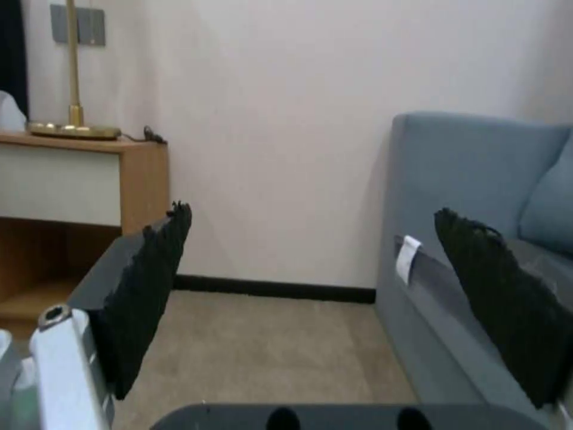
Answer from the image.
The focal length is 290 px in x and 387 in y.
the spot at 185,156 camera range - 1104 millimetres
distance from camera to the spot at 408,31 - 1052 millimetres
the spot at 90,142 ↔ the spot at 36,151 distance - 137 millimetres
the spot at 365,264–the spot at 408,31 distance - 674 millimetres
